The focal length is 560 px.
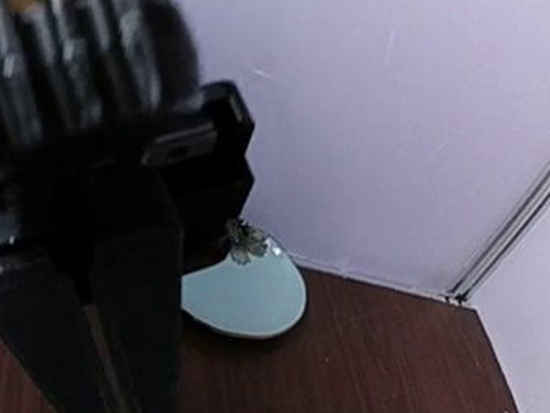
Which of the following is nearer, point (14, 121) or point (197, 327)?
point (14, 121)

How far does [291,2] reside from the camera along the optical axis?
1.980 ft

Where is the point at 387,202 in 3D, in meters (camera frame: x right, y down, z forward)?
(0.162, -0.007, 0.799)

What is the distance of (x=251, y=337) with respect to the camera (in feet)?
2.004

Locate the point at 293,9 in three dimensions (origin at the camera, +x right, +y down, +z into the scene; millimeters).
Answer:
(25, -222, 608)

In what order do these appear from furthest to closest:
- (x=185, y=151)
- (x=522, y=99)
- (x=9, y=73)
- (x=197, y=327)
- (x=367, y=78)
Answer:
(x=522, y=99) → (x=367, y=78) → (x=197, y=327) → (x=185, y=151) → (x=9, y=73)

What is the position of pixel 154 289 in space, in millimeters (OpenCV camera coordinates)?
(-25, 17, 115)

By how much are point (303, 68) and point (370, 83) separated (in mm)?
88

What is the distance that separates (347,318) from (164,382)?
0.620m

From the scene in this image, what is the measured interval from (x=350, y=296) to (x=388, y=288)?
0.292 feet

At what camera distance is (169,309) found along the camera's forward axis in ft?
0.379

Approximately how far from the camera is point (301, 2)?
1.986 ft

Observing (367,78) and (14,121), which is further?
(367,78)

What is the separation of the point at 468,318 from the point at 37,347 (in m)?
0.838

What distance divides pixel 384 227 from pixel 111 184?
0.739m

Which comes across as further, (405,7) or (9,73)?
(405,7)

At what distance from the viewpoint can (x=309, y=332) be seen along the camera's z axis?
2.167 feet

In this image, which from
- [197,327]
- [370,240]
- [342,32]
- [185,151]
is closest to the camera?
[185,151]

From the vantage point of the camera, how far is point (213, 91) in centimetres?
13.2

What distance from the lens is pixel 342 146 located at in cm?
73.2

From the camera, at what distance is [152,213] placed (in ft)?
0.383

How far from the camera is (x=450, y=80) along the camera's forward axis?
0.691 meters

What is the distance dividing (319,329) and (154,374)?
1.891ft
